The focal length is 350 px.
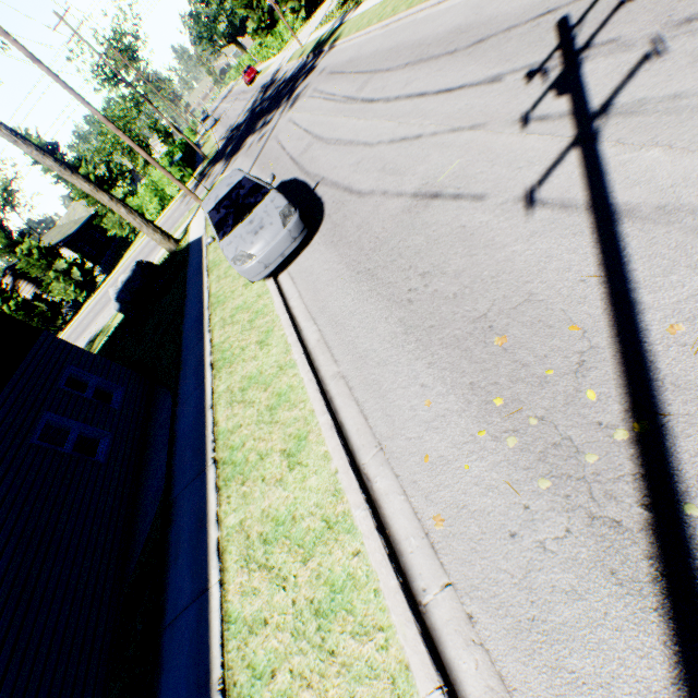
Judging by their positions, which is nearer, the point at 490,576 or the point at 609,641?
the point at 609,641

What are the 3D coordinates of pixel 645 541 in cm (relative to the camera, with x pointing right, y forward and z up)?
(181, 213, -117)

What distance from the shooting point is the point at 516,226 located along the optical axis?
407 cm

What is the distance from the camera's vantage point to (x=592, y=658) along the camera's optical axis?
79.7 inches

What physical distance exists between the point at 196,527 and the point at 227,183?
741 cm

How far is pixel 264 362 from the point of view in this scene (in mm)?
6000

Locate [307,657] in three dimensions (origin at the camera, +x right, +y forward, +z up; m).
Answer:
(-0.36, 2.96, -2.62)

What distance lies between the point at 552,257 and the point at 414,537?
3009 millimetres

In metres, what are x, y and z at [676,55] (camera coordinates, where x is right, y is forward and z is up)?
(3.62, 3.85, 3.24)

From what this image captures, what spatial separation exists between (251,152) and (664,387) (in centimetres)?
2103

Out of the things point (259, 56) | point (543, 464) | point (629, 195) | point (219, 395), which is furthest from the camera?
point (259, 56)

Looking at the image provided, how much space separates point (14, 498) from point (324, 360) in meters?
7.15

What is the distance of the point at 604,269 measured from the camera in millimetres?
3141

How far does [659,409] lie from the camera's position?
240cm

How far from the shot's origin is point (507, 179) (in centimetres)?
458

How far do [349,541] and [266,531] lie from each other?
48.1 inches

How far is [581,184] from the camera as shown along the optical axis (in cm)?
378

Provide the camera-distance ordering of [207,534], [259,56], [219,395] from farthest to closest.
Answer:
[259,56] → [219,395] → [207,534]

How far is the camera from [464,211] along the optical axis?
4828mm

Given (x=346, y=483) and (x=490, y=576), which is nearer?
(x=490, y=576)

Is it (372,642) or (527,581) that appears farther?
(372,642)

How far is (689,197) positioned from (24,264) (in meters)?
43.2

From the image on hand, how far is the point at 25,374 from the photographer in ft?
29.7
